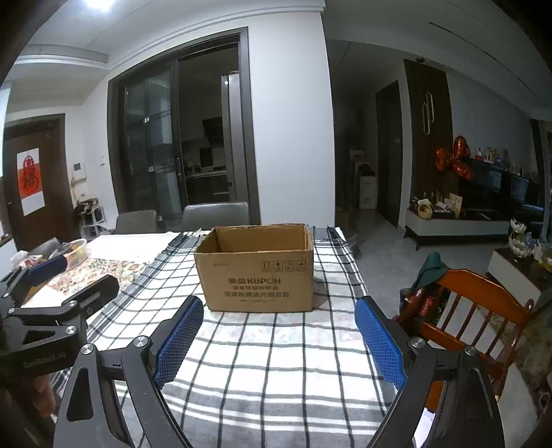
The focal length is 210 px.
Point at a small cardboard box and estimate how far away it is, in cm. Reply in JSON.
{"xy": [250, 268], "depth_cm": 39.4}
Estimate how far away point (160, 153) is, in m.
1.648
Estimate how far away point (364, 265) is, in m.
1.911
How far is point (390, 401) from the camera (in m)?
0.217
